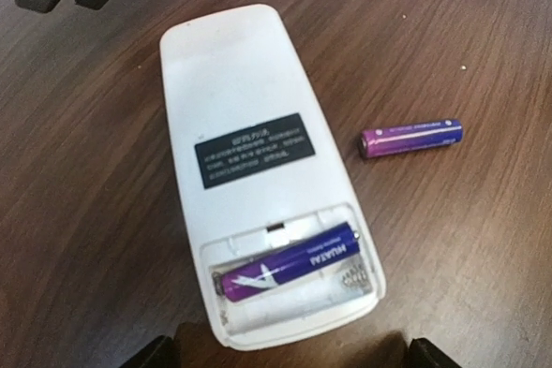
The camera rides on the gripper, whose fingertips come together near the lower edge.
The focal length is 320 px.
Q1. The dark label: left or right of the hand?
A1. left

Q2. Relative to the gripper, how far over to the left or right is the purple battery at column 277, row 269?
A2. left: 4 millimetres

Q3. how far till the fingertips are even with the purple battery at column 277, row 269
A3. 9 millimetres

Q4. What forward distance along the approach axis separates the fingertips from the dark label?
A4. 32 millimetres

